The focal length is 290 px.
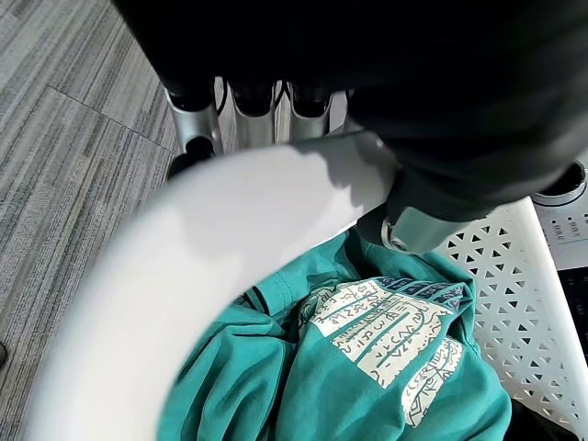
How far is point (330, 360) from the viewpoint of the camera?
6.14 inches

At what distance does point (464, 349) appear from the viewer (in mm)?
181

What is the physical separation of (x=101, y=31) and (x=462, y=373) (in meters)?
1.05

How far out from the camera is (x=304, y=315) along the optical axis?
181mm

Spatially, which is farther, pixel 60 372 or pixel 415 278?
pixel 415 278

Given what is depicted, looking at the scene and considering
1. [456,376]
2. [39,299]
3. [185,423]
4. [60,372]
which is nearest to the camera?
[60,372]

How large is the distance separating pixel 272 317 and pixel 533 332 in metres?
0.19

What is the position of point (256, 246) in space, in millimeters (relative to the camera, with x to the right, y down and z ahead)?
(-10, 2, 64)

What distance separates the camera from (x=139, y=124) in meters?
0.76

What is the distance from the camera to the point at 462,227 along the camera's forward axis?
8.5 centimetres

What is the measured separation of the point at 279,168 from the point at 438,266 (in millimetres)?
198

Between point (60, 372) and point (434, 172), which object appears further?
point (434, 172)

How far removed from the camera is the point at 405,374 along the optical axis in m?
0.15

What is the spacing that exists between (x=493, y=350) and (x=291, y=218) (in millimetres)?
247

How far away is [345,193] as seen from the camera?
0.08 metres

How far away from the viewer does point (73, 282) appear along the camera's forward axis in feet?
1.84

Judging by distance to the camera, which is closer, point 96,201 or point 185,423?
point 185,423

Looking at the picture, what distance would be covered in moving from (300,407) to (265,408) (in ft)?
0.06

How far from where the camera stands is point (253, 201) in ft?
0.20

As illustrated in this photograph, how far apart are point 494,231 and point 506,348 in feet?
0.31

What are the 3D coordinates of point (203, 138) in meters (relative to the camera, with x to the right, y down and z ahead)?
(-0.035, -0.035, 0.101)

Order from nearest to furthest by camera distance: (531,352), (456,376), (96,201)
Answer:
(456,376), (531,352), (96,201)

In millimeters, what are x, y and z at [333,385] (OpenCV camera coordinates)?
(17, 77, 147)
